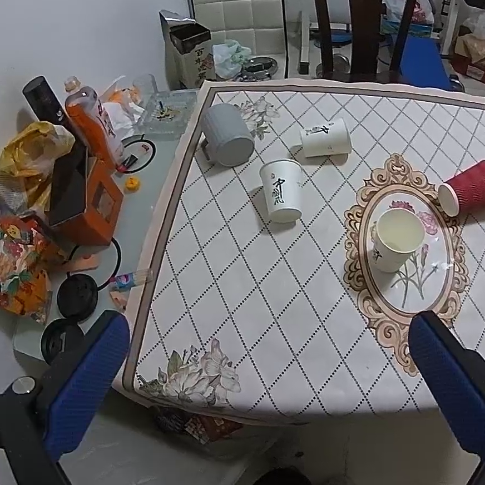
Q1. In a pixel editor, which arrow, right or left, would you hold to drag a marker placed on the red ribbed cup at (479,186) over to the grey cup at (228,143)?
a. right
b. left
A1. b.

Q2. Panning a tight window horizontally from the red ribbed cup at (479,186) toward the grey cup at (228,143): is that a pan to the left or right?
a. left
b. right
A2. a.

